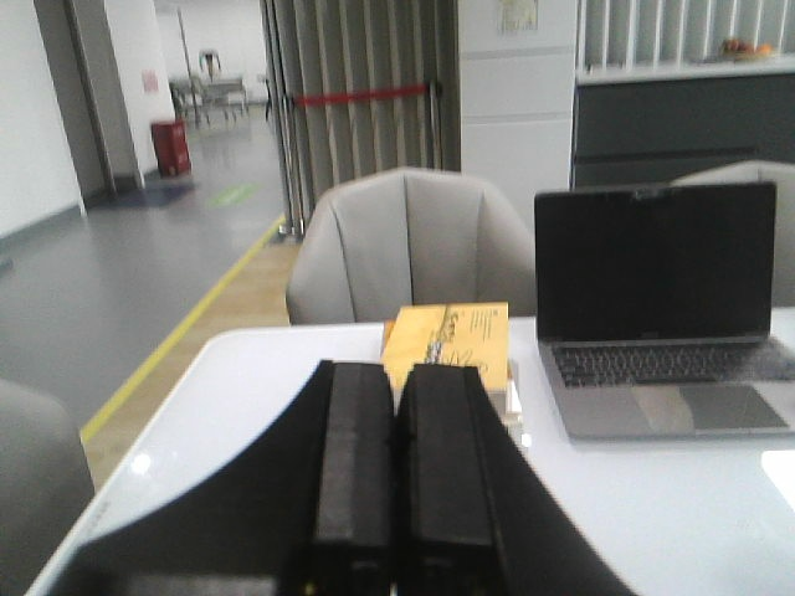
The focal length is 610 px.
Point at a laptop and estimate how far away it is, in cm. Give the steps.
Position in the image: (658, 347)
Edges: (537, 316), (771, 308)
Apparent size = sqrt((771 - 537)^2 + (316 - 308)^2) = 234 px
Actual size ≈ 30.1 cm
Distance = focal length * actual size / apparent size = 610 * 30.1 / 234 = 78.5 cm
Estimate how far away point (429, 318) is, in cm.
79.4
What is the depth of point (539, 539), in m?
0.073
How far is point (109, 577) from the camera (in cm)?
6.0
